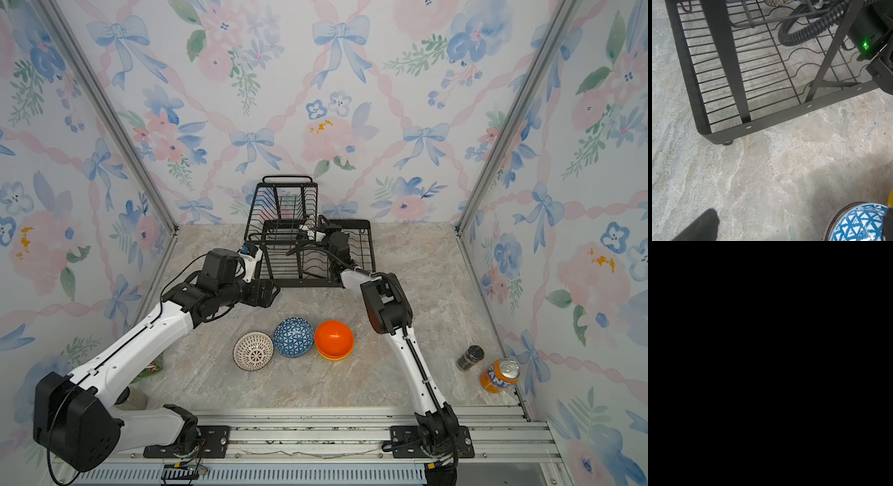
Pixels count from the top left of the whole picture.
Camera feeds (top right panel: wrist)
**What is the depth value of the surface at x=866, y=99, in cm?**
The depth is 33.0 cm.

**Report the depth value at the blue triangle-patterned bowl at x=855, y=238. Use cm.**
17.9 cm or so.

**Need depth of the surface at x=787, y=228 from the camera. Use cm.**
I'd estimate 25.9 cm.

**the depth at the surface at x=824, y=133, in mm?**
Depth: 305 mm.

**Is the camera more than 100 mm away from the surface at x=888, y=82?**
yes

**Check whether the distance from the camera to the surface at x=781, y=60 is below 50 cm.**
yes

